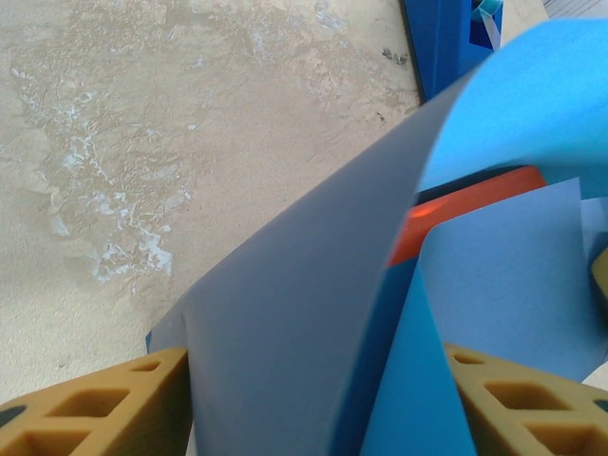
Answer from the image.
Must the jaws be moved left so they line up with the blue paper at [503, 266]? nope
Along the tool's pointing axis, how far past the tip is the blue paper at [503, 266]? 0.032 m
